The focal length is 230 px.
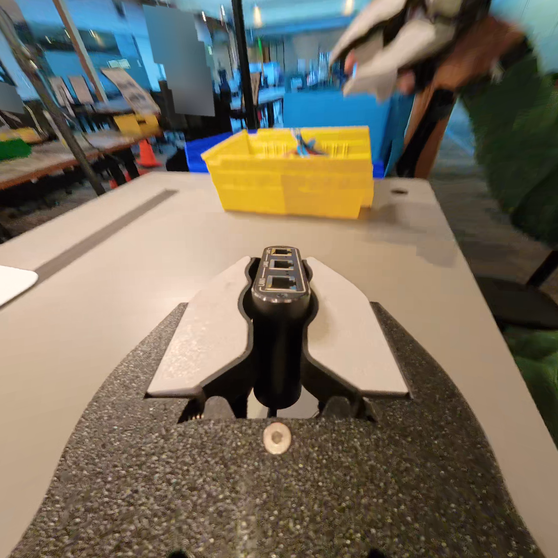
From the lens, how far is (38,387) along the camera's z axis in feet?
0.71

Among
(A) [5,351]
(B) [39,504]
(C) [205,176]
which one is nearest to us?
(B) [39,504]

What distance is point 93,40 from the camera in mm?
4872

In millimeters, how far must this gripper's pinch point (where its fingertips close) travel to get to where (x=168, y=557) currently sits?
121

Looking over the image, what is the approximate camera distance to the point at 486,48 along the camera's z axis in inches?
10.09

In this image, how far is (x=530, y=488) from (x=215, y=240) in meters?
0.41

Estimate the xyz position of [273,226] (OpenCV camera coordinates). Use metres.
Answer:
(-0.010, -0.094, 0.418)

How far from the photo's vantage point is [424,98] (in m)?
1.18

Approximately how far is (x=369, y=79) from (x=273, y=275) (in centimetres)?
28.7

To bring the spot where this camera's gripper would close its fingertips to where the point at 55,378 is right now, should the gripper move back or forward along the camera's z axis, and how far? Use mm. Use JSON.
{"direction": "forward", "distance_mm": 78}

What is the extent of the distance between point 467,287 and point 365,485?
31.5cm

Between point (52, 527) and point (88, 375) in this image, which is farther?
point (88, 375)

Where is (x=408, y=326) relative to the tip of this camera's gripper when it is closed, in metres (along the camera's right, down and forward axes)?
(0.134, 0.059, 0.099)

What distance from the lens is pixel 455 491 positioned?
0.139ft

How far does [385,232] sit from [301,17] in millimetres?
6422

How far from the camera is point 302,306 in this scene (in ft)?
0.28

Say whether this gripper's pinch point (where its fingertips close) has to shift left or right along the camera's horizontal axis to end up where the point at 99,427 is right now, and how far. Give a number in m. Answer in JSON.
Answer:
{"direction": "left", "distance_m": 0.041}

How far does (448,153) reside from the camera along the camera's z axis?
342.4 cm

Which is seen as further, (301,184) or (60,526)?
(301,184)

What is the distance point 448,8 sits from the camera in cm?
22.5

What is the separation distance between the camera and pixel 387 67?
0.25 m

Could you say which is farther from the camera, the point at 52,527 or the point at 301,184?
the point at 301,184

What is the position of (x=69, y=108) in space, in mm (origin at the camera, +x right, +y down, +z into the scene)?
(-2769, -2244, 3087)

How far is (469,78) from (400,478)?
41.8 cm

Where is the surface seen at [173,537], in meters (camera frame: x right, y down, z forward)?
(-0.017, 0.042, 0.038)

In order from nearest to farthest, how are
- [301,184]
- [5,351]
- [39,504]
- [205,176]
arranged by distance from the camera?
[39,504]
[5,351]
[301,184]
[205,176]

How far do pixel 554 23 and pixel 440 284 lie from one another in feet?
13.26
